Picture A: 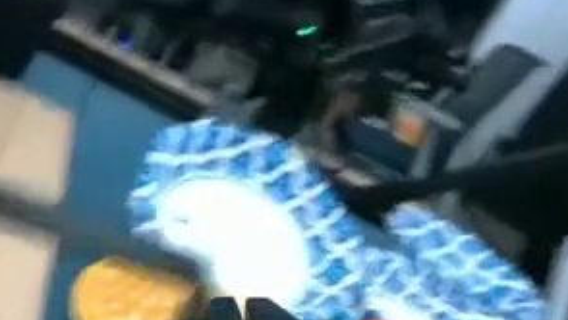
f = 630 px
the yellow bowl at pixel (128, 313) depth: 33.7cm.
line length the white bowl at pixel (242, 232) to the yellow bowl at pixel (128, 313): 16.2cm.
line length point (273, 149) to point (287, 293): 13.0cm.
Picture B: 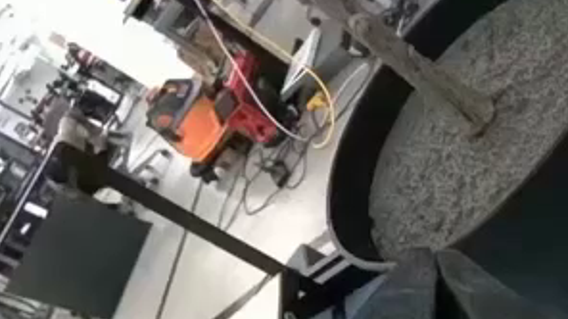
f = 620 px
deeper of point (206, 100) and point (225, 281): Point (206, 100).
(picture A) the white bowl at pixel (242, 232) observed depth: 48.7cm.
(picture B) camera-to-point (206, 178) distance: 358.6cm.
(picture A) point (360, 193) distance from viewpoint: 87.0cm.
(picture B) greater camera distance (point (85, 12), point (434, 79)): Point (85, 12).
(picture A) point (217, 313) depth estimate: 9.7cm.
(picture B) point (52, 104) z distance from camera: 422.5cm.
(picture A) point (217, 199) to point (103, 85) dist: 32.1cm.
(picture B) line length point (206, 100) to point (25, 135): 149.9cm.
